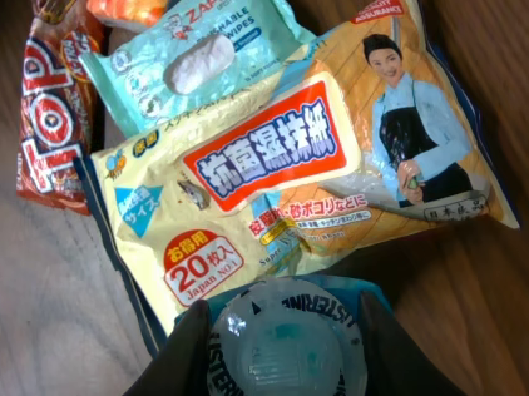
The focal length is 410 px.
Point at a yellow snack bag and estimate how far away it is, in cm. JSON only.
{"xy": [329, 162], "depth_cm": 18.8}
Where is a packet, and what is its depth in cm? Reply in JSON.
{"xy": [158, 79], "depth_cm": 22.7}
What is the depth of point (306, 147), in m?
0.192
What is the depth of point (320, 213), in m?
0.197
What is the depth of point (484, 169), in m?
0.176
